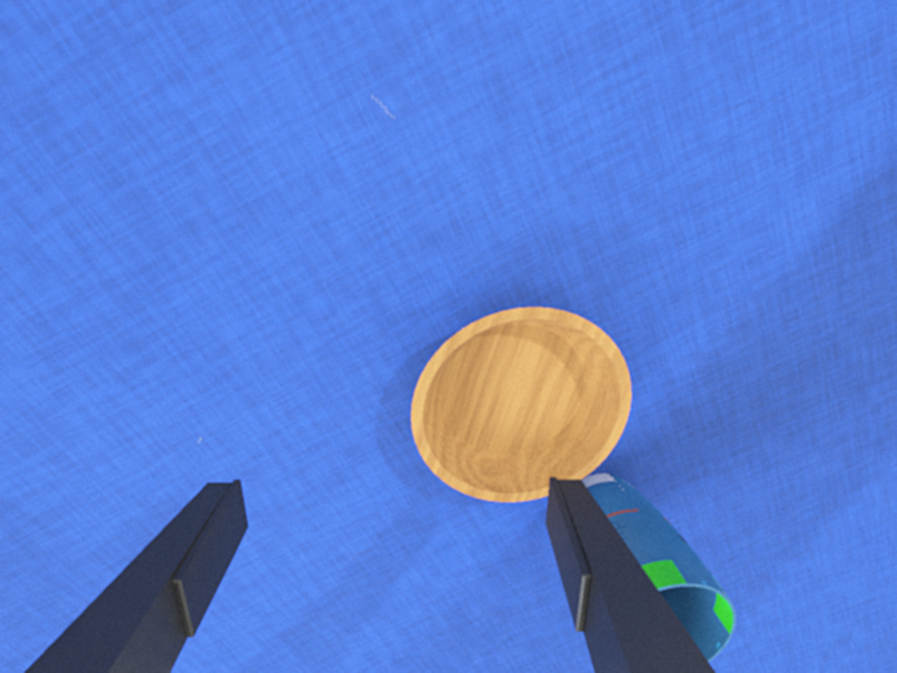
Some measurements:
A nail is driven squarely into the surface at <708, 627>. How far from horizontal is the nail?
About 0 deg
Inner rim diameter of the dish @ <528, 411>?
About 2.8 inches
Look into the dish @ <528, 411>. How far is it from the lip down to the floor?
About 0.6 inches
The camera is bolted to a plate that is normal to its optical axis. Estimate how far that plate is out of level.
About 23 deg
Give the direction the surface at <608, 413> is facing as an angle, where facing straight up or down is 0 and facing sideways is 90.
About 65 deg
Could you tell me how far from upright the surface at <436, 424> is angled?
About 28 deg
